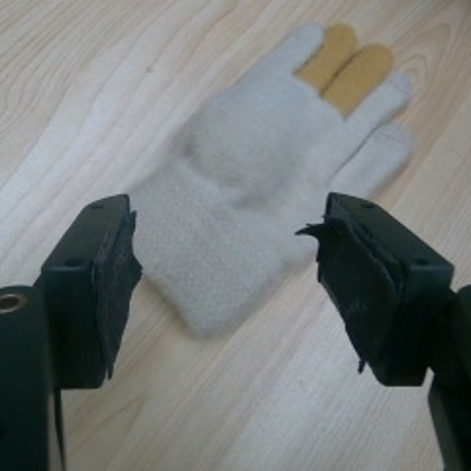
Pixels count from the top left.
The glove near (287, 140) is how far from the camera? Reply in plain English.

The distance from the camera to the glove near (287, 140) is 20.7 cm.

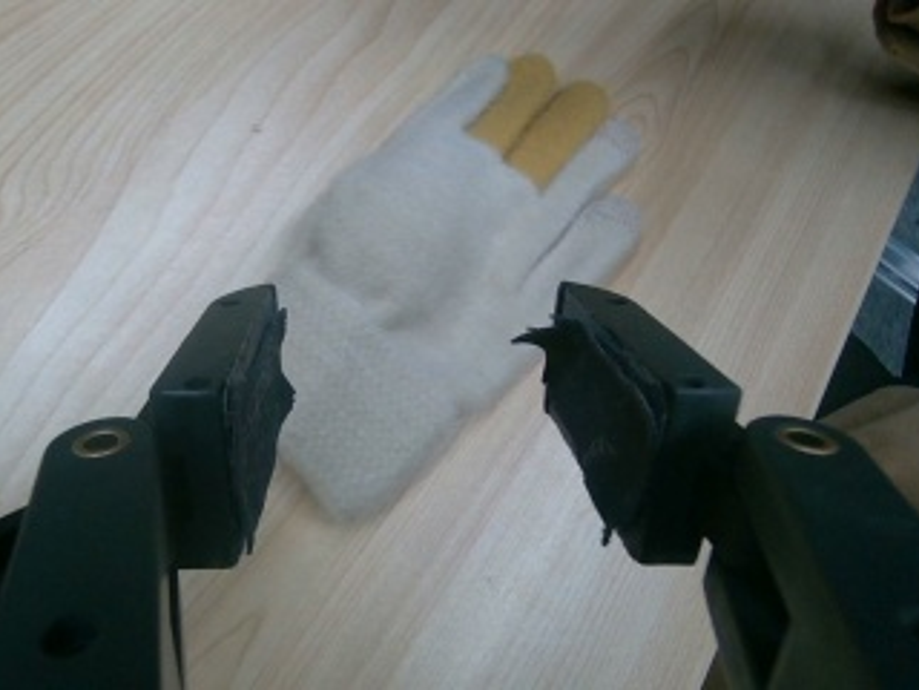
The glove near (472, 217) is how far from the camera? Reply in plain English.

The distance from the camera to the glove near (472, 217) is 21.4 cm.

